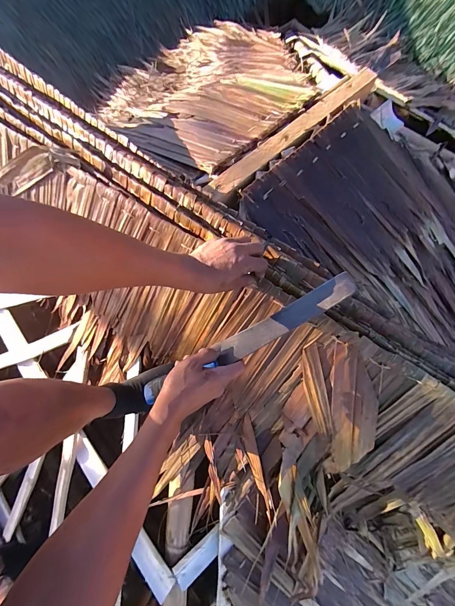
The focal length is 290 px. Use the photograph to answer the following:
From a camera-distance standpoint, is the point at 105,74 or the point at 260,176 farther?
the point at 105,74

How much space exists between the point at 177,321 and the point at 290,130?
0.47 meters

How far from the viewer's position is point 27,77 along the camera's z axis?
64.9 centimetres

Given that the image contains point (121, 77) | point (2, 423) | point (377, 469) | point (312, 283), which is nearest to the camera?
point (2, 423)

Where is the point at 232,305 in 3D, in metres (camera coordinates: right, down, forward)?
(0.008, 0.005, 0.514)

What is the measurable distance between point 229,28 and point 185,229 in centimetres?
191.9

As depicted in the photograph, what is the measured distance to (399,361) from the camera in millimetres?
481

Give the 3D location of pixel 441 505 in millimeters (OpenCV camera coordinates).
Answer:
(437, 415, 587)

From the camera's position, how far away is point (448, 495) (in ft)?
1.86

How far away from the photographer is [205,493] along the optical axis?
620 millimetres

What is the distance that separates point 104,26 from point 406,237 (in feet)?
8.38

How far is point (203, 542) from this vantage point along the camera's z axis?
2.132 ft

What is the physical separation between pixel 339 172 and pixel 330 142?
66mm

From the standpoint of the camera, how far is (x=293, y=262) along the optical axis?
1.615 feet

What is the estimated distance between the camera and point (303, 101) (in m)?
0.65

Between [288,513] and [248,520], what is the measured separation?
0.10m

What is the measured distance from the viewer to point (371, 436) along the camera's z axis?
0.53m

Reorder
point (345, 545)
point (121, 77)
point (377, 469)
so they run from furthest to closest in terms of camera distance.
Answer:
point (121, 77) → point (345, 545) → point (377, 469)

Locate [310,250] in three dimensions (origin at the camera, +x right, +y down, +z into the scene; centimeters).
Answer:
(17.3, -11.0, 59.9)

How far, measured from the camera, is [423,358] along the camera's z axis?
497 mm

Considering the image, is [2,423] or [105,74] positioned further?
[105,74]

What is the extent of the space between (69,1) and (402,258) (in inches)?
101.04

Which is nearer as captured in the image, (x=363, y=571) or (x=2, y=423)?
(x=2, y=423)
